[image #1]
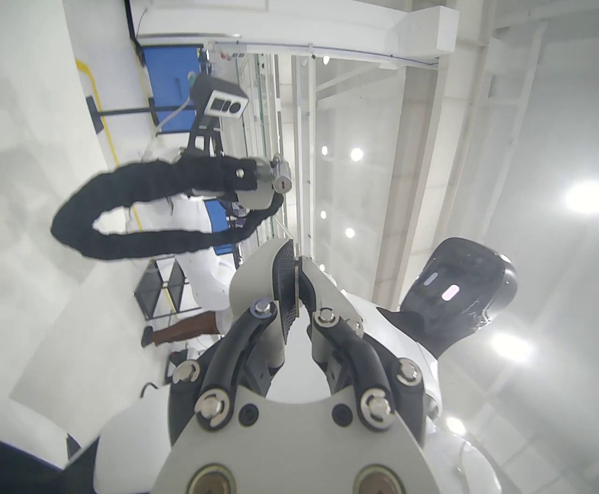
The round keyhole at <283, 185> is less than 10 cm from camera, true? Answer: no
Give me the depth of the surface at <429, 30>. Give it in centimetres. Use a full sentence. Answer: Seen from the camera, the surface at <429, 30> lies at a depth of 287 cm.
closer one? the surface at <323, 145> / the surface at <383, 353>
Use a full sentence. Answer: In this photo, of the surface at <323, 145> and the surface at <383, 353>, the one closer to the camera is the surface at <383, 353>.
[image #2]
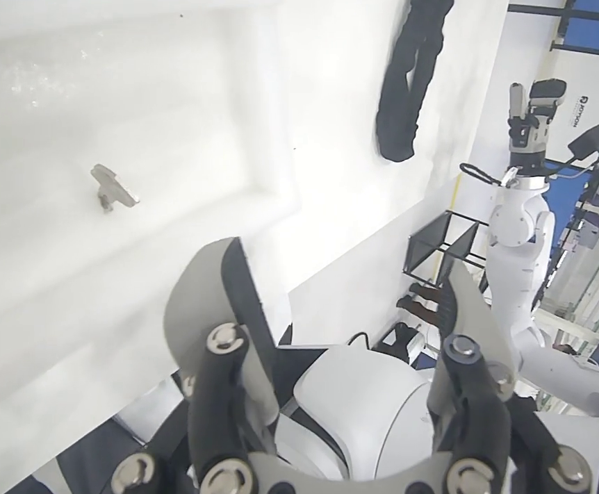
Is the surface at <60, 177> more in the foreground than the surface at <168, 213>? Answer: yes
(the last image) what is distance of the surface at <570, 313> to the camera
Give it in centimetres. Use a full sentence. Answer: The distance from the camera to the surface at <570, 313> is 465 cm.
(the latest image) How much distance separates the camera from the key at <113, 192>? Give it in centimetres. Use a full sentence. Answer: Relative to the camera, the key at <113, 192> sits at a depth of 19 cm.
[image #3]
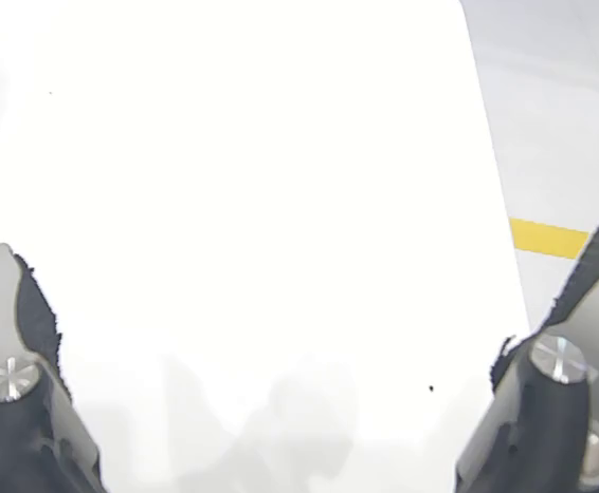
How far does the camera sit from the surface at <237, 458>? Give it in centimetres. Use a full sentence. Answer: The camera is separated from the surface at <237, 458> by 20 cm.
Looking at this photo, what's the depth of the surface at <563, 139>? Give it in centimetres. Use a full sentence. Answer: Along the camera's viewing axis, the surface at <563, 139> is 150 cm out.
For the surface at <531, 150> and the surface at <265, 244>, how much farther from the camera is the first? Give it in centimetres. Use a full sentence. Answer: The front-to-back separation from the surface at <265, 244> back to the surface at <531, 150> is 120 cm.
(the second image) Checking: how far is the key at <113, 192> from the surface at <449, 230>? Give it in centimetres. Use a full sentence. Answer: The distance of the key at <113, 192> from the surface at <449, 230> is about 341 cm.
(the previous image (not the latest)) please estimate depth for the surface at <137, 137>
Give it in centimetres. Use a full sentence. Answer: The camera sees the surface at <137, 137> at a depth of 21 cm.
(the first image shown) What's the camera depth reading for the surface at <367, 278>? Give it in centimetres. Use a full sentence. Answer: The surface at <367, 278> has a depth from the camera of 506 cm.
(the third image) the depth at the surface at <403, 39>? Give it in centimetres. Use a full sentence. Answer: The distance between the lens and the surface at <403, 39> is 36 cm.
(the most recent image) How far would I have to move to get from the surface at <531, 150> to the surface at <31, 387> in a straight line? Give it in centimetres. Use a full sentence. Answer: As the crow flies, the surface at <531, 150> to the surface at <31, 387> is 157 cm.
